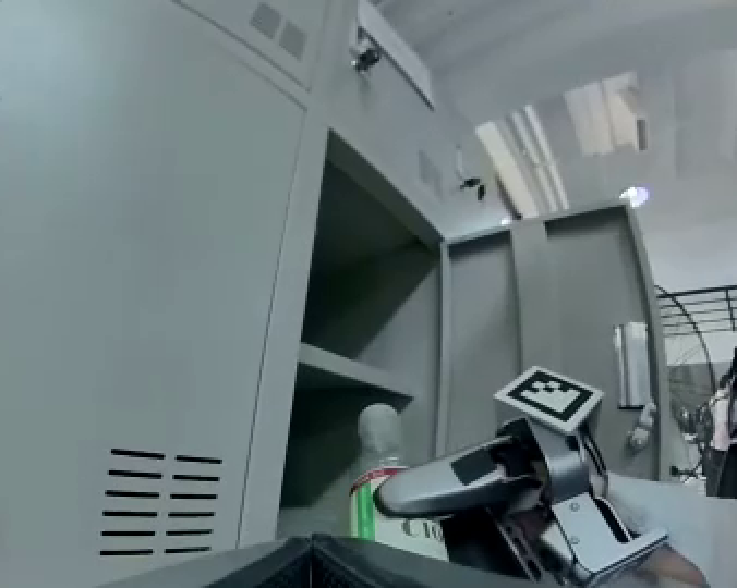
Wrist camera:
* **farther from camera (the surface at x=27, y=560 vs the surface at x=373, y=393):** surface at x=373, y=393
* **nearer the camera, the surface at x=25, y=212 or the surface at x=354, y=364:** surface at x=25, y=212
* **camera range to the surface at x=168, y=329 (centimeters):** 16
